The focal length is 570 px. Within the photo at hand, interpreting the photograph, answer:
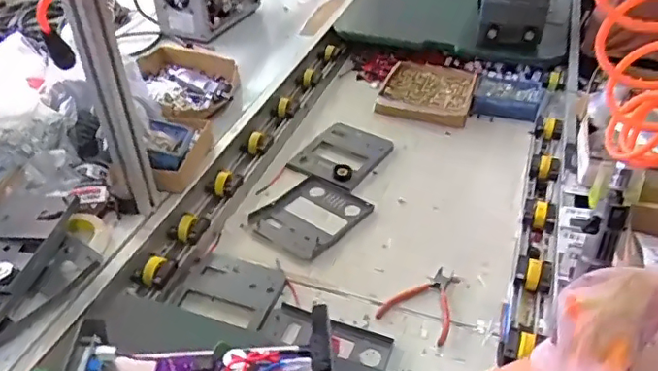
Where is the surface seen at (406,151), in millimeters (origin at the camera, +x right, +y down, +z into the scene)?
(164, -71, 1211)

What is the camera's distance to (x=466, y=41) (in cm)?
147.1

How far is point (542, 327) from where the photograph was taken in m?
0.80

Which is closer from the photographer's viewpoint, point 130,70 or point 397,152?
point 130,70

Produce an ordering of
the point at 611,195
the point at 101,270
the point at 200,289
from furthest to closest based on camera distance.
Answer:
the point at 200,289, the point at 101,270, the point at 611,195

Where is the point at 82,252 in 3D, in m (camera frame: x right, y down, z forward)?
(-0.354, 0.097, 0.816)

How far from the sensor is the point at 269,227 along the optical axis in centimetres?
102.7

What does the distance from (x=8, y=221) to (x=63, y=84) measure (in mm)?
282

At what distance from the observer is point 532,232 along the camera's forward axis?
98.3 centimetres

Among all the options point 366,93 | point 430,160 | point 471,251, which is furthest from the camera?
point 366,93

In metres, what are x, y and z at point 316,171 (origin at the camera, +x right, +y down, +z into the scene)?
(-0.024, -0.028, 1.138)

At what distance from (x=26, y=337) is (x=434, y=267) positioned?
0.62m

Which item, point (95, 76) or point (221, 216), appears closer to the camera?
point (95, 76)

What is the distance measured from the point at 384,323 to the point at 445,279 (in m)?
0.14

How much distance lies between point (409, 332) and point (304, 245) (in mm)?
244

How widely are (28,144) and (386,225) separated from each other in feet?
2.04

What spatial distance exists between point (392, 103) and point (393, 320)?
640 millimetres

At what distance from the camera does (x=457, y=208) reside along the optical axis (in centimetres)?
107.3

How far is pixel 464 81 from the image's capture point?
1460 mm

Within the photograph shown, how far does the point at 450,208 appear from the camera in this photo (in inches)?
42.19

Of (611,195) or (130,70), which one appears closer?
(611,195)

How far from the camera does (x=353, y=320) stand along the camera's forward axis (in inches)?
33.52

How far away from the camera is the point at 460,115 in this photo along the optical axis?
4.418 feet
